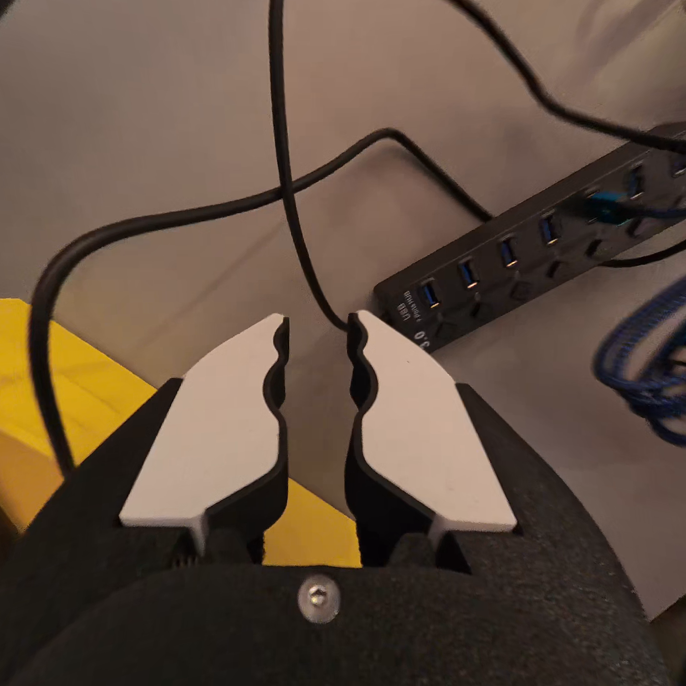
- Depth estimate for the plug at column 605, row 210, please.
1) 114 millimeters 2) 185 millimeters
- 2)
- Depth estimate for the table at column 123, row 94, please.
1) 181 millimeters 2) 120 millimeters
- 1)
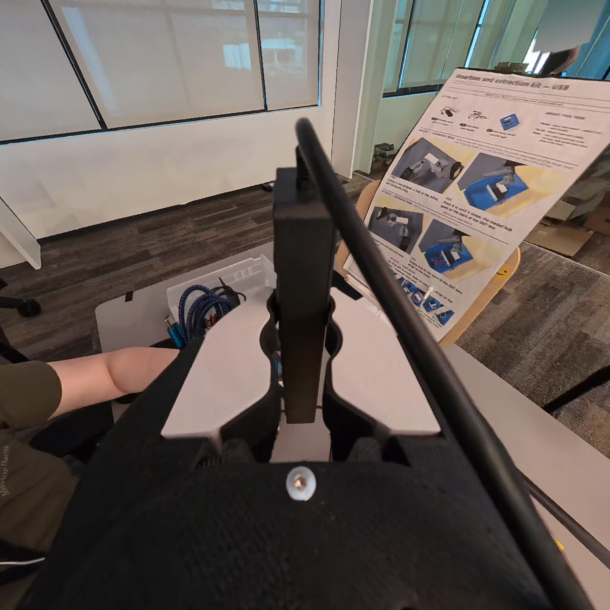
- Depth estimate for the black hub at column 303, row 297, please.
1) 102 millimeters 2) 65 millimeters
- 1)
- Depth estimate for the spot at column 596, row 315, please.
1) 5211 millimeters 2) 1686 millimeters 3) 2964 millimeters 4) 959 millimeters
- 2)
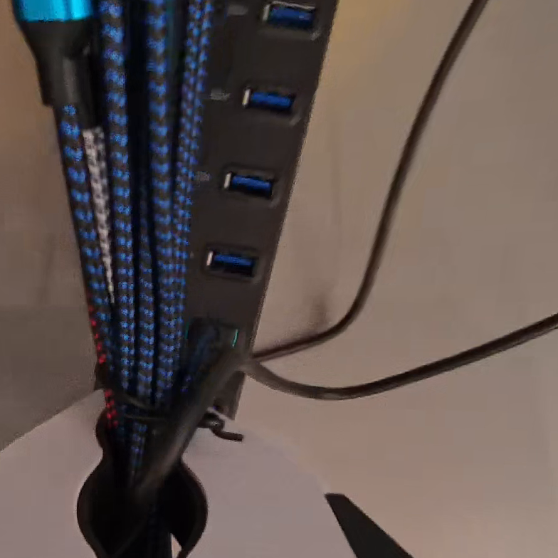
- Depth estimate for the hub at column 268, row 132, please.
1) 360 millimeters 2) 730 millimeters 3) 178 millimeters
- 3)
- Depth estimate for the spot at column 339, row 253, please.
1) 300 millimeters 2) 146 millimeters 3) 71 millimeters
- 1)
